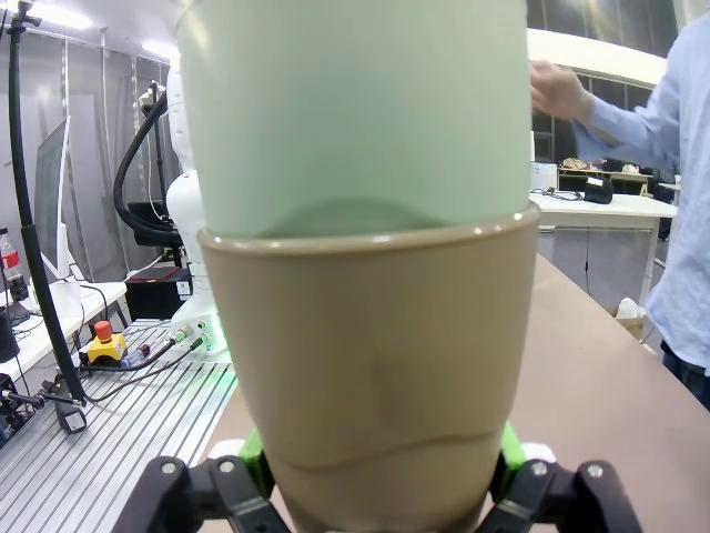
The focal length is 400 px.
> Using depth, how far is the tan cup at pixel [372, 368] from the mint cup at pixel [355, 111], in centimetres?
3.9 centimetres.
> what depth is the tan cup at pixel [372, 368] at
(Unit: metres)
0.063 metres.
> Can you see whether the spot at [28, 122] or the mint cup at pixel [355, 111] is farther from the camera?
The spot at [28, 122].
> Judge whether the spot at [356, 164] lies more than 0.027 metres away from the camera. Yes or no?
Yes.
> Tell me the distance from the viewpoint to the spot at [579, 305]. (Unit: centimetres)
65.3 centimetres.
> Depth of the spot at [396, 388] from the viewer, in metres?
0.064 metres.
